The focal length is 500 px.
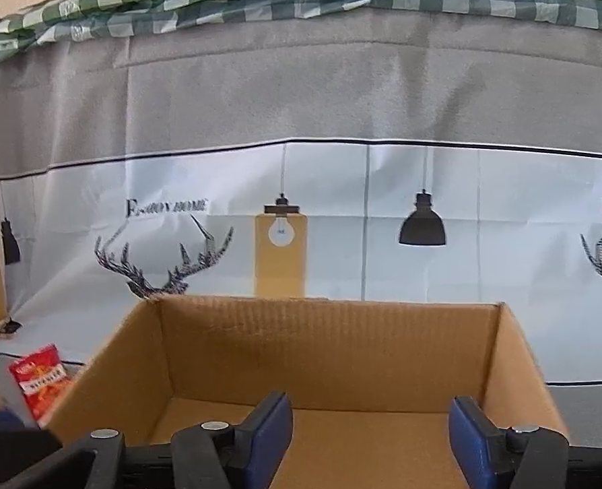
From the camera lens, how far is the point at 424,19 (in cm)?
55.2

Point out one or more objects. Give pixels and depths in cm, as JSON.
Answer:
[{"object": "cardboard box", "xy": [322, 347], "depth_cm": 36.7}]

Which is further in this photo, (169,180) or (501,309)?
(169,180)

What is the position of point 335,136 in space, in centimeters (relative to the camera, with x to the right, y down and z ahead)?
(3.7, -12.4, 57.2)

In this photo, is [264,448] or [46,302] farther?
[46,302]

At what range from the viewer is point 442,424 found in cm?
36.2

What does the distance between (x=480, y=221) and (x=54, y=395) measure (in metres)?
0.500

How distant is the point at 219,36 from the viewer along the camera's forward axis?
1.909ft

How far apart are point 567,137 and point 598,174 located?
5.9 centimetres

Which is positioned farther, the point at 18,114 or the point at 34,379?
the point at 18,114

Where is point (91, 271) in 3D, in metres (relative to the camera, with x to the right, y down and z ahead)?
(-0.264, 0.029, 0.598)

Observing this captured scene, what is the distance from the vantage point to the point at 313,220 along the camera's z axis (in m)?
0.576

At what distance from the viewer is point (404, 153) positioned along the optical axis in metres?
0.564

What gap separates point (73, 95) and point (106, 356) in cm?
43.8

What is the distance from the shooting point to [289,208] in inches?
22.64

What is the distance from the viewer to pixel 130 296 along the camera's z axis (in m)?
0.596

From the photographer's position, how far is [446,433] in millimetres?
351

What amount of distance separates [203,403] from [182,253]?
0.225 meters
